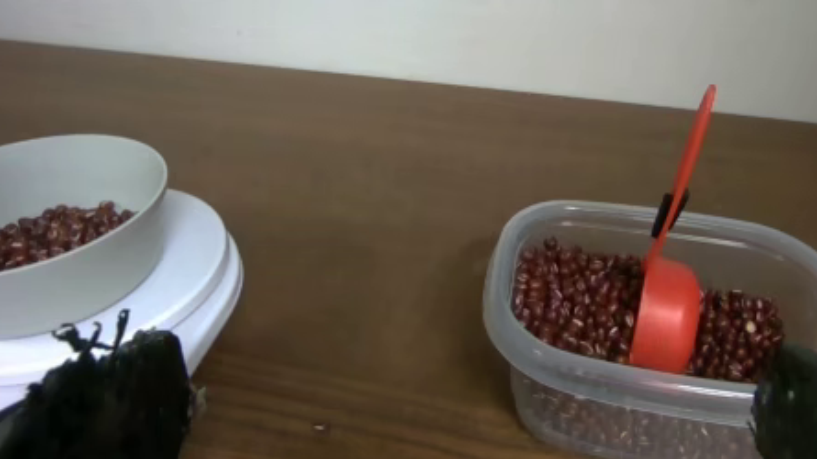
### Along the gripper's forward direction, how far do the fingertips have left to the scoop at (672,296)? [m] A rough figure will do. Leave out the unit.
0.14

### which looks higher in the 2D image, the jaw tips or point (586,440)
the jaw tips

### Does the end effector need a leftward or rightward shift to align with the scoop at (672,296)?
right

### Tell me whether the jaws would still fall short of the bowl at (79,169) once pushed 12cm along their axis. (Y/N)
Y

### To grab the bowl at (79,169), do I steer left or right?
left

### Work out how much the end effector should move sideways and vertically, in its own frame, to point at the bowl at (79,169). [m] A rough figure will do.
left by 0.23 and down by 0.08

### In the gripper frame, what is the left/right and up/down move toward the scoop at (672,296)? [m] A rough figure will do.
right by 0.09 and down by 0.10

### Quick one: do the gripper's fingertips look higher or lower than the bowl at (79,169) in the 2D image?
lower

